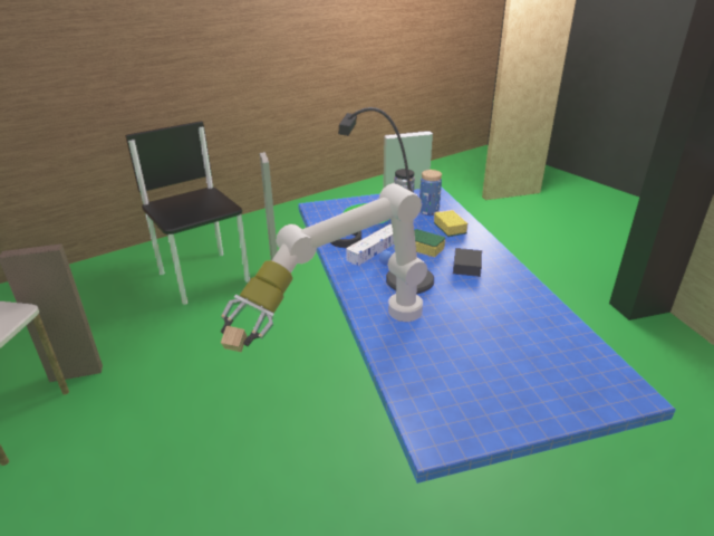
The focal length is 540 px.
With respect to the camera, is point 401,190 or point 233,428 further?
point 233,428

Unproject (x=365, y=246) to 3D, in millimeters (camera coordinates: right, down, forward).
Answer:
(23, -60, 1495)

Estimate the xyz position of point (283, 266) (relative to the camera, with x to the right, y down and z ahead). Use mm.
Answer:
(-149, -3, 1095)

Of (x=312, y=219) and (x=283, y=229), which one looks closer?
(x=283, y=229)

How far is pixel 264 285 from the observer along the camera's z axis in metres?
1.072

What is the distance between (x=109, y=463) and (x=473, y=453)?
1.664m

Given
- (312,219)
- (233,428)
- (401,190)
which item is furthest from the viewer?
(233,428)

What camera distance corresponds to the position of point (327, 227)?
1.115 m

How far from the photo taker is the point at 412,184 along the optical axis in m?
1.739

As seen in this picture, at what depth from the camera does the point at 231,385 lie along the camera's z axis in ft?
7.935

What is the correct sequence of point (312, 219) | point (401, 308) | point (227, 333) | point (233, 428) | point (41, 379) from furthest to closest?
point (41, 379) → point (233, 428) → point (312, 219) → point (401, 308) → point (227, 333)

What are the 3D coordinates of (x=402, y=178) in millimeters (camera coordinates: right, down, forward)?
(145, -288, 1721)

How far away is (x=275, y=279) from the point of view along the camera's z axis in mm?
1069

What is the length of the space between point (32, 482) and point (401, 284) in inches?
66.48

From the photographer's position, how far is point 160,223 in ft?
9.124

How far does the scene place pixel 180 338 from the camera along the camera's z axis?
270.5 centimetres

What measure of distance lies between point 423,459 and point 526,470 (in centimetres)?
128.5

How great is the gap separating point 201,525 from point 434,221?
1297mm

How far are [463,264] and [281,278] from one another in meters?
0.555

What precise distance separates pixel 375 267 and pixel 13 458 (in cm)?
168.4

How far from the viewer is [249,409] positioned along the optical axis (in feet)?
7.536

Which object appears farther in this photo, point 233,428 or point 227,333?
point 233,428

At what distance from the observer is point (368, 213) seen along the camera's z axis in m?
1.108
